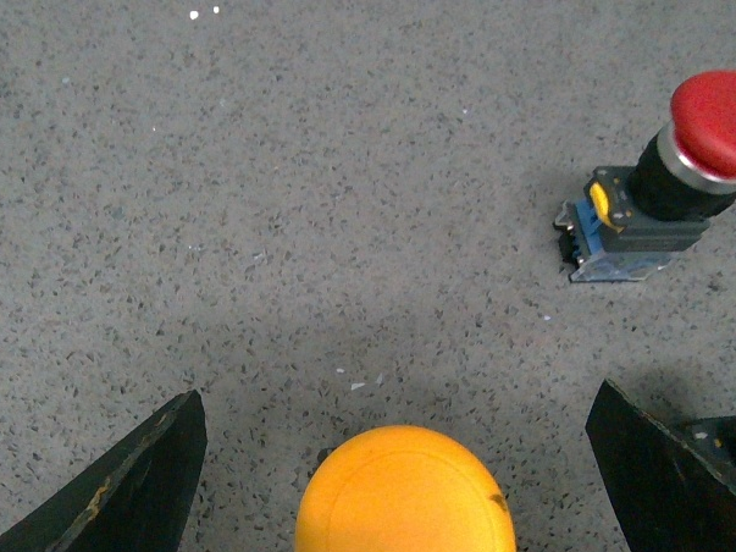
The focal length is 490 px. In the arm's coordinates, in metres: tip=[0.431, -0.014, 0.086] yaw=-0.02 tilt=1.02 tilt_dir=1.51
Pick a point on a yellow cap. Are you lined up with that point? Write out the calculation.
Yellow cap: at (403, 509)
Going straight down, the gripper lands at: (356, 451)
Gap right in the picture ≈ 0.000 m
Gap up in the picture ≈ -0.025 m
Picture right, in the arm's axes = (cos(yaw), sin(yaw)) = (cos(-0.02), sin(-0.02)) = (1.000, -0.020)
Picture up, in the arm's axes = (-sin(yaw), cos(yaw)) = (0.020, 1.000)
Move = gap right × picture right + gap up × picture up = 0.000 × (1.000, -0.020) + (-0.025) × (0.020, 1.000) = (-0.001, -0.025) m
Goal = tip + move = (0.431, -0.014) + (-0.001, -0.025) = (0.430, -0.039) m
Distance to move = √((-0.001)² + (-0.025)²) = 0.025 m
Lined up (within 0.02 m)? 0.025 ≥ 0.02, so no
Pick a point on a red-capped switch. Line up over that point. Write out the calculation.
Red-capped switch: at (640, 214)
Going straight down, the gripper lands at: (356, 451)
Gap right in the picture ≈ 0.092 m
Gap up in the picture ≈ 0.073 m
Picture right, in the arm's axes = (cos(yaw), sin(yaw)) = (cos(-0.02), sin(-0.02)) = (1.000, -0.020)
Picture up, in the arm's axes = (-sin(yaw), cos(yaw)) = (0.020, 1.000)
Move = gap right × picture right + gap up × picture up = 0.092 × (1.000, -0.020) + 0.073 × (0.020, 1.000) = (0.093, 0.071) m
Goal = tip + move = (0.431, -0.014) + (0.093, 0.071) = (0.524, 0.057) m
Distance to move = √(0.093² + 0.071²) = 0.117 m
Lined up before the move (within 0.02 m)? 0.117 ≥ 0.02, so no
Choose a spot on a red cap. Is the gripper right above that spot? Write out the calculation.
Red cap: at (704, 100)
Going straight down, the gripper lands at: (356, 451)
Gap right in the picture ≈ 0.090 m
Gap up in the picture ≈ 0.085 m
Picture right, in the arm's axes = (cos(yaw), sin(yaw)) = (cos(-0.02), sin(-0.02)) = (1.000, -0.020)
Picture up, in the arm's axes = (-sin(yaw), cos(yaw)) = (0.020, 1.000)
Move = gap right × picture right + gap up × picture up = 0.090 × (1.000, -0.020) + 0.085 × (0.020, 1.000) = (0.092, 0.083) m
Goal = tip + move = (0.431, -0.014) + (0.092, 0.083) = (0.523, 0.069) m
Distance to move = √(0.092² + 0.083²) = 0.124 m
Lined up (within 0.02 m)? 0.124 ≥ 0.02, so no
